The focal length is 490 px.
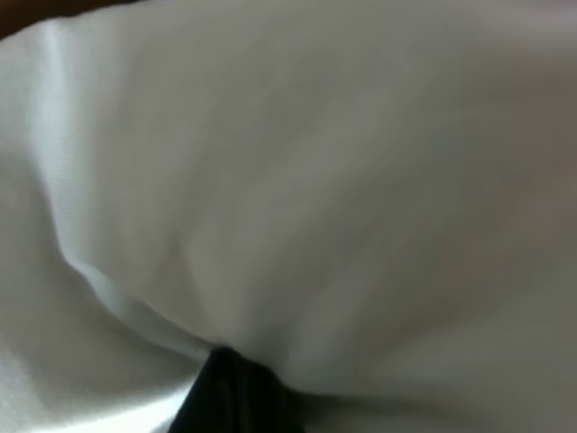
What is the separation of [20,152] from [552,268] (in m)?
0.10

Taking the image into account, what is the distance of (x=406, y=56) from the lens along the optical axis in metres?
0.09

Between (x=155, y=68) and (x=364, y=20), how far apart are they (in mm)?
38

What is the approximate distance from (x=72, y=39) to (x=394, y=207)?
0.216ft

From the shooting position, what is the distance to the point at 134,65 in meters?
0.09

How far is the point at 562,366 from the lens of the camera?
0.10 meters

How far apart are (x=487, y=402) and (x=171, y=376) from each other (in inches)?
2.53

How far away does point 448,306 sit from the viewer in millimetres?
98

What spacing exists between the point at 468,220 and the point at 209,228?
4.9cm

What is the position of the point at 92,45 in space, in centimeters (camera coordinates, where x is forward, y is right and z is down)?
(8.2, -3.5, -3.0)

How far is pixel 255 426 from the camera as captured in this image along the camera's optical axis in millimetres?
64

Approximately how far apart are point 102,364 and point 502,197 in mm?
84

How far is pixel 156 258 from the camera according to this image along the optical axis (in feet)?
0.30

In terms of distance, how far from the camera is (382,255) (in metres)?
0.10

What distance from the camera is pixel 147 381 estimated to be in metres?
0.10

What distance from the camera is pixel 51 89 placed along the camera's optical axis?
8.4 centimetres

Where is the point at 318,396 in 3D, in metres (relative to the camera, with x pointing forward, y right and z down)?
(0.099, 0.006, 0.036)

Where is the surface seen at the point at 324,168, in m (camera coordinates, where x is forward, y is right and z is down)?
(0.091, 0.006, -0.009)
